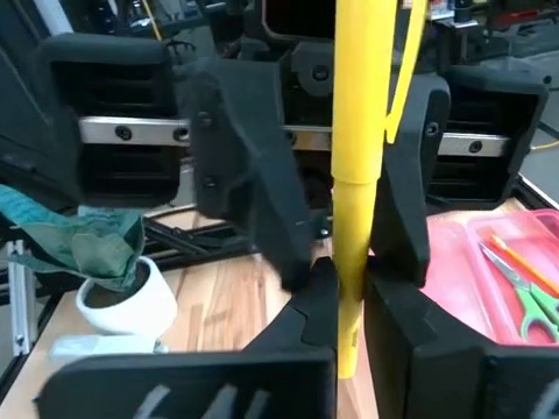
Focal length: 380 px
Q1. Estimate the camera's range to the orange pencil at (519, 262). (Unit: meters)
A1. 0.455 meters

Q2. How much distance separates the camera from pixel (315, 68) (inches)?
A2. 5.6 inches

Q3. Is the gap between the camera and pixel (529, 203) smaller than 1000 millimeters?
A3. Yes

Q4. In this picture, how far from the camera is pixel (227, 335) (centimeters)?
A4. 47.9 centimeters

